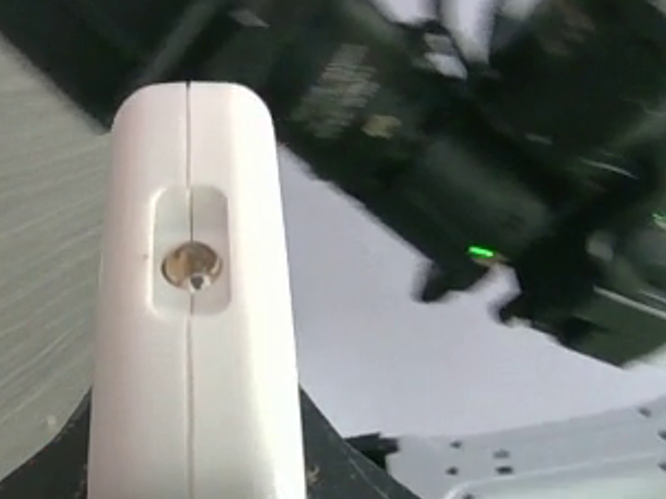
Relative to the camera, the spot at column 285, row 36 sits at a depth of 268 mm.
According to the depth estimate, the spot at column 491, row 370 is 849 mm from the camera.
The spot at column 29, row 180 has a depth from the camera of 511 mm.
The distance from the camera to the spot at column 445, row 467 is 512 mm.
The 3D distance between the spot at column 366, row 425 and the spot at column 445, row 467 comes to 370 mm.
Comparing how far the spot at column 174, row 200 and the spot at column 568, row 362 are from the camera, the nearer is the spot at column 174, row 200.
